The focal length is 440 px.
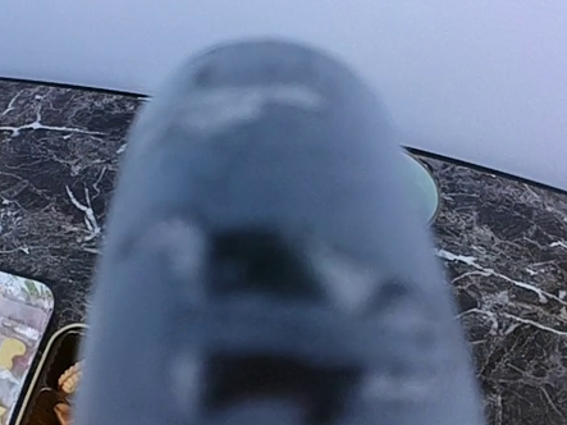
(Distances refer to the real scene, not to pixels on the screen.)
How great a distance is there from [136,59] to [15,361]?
0.398 m

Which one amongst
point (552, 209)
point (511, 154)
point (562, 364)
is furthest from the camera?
point (511, 154)

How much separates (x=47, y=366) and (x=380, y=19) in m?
0.440

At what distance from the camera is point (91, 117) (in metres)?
0.492

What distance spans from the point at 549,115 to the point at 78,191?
54.1 centimetres

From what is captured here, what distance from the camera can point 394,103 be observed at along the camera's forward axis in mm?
499

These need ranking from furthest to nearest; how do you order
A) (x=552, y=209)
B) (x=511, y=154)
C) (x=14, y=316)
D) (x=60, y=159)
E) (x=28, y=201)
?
(x=511, y=154)
(x=552, y=209)
(x=60, y=159)
(x=28, y=201)
(x=14, y=316)

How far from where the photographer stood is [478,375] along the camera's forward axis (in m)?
0.319

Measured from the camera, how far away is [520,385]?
0.313 metres

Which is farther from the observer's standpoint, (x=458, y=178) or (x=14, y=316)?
(x=458, y=178)

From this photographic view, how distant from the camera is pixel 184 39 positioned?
492 mm

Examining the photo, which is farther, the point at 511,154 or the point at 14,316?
the point at 511,154

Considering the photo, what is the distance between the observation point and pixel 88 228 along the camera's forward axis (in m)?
0.379

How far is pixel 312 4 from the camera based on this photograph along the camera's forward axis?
43.6 centimetres

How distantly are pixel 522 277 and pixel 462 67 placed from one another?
0.237 metres

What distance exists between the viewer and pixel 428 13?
1.361 feet

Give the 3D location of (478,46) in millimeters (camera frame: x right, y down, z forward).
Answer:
(213, -182, 426)

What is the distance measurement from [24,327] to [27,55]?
44.5 centimetres

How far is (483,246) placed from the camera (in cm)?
41.6

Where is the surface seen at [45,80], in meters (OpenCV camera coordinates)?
(-0.353, -0.198, 0.566)

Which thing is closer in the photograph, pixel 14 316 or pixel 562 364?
pixel 14 316

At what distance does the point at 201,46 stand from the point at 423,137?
292 millimetres

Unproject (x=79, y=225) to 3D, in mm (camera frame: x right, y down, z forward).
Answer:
(-190, 12, 381)
